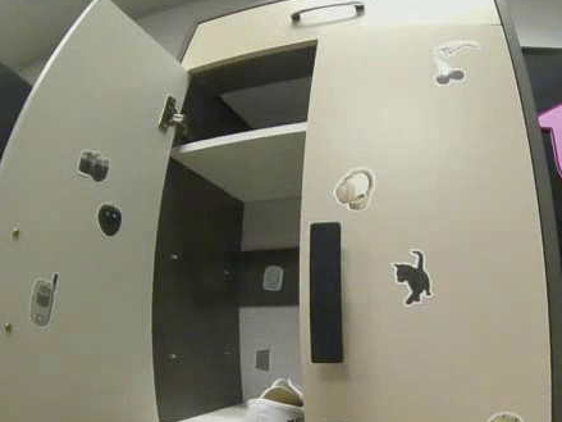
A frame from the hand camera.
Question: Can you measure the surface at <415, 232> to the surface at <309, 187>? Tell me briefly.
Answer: Around 0.13 m, point to point.

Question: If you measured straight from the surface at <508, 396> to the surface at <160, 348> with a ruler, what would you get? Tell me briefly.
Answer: Around 0.46 m, point to point.

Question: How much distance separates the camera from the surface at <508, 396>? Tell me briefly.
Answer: 0.30 m, roughly.

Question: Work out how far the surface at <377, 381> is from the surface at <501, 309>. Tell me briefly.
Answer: About 0.15 m.

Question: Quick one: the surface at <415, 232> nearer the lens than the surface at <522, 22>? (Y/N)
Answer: Y

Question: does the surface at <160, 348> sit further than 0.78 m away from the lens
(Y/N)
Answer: N

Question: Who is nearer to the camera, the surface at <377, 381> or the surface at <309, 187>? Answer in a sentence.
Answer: Pretty sure it's the surface at <377, 381>.

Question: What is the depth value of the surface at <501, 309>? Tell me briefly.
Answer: About 0.33 m.

